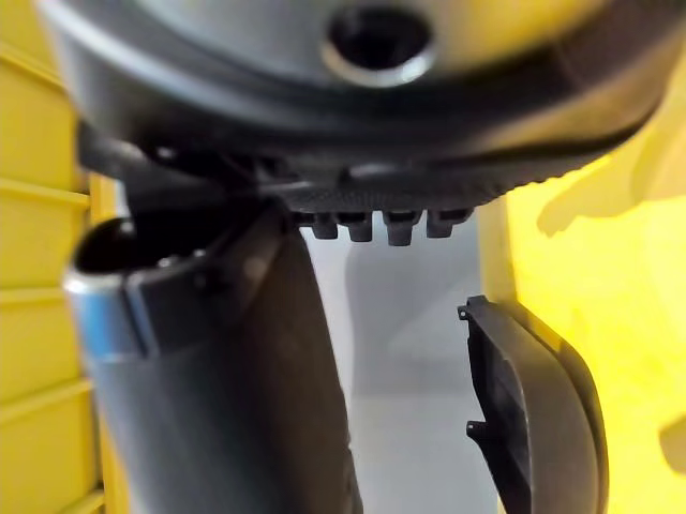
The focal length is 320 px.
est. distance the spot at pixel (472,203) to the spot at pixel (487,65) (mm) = 30
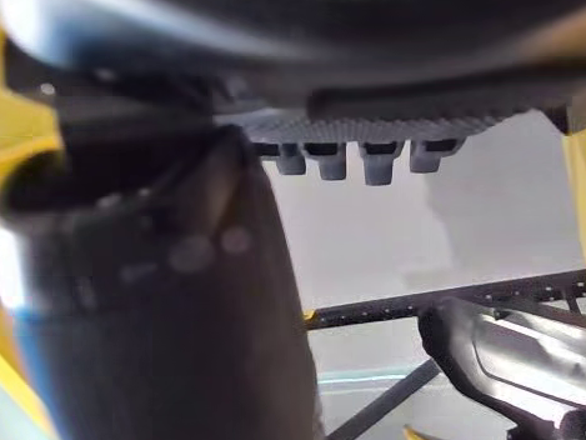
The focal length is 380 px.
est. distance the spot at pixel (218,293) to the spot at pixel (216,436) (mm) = 26
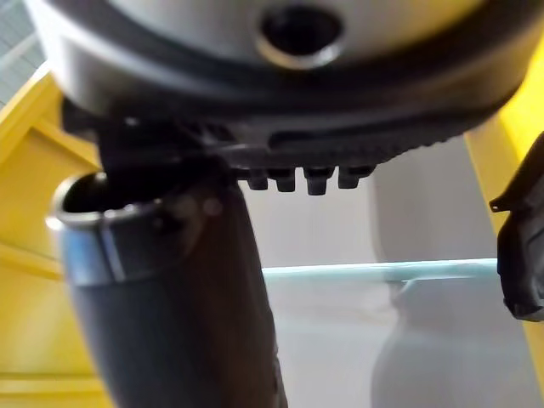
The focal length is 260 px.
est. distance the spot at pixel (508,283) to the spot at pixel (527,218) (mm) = 40
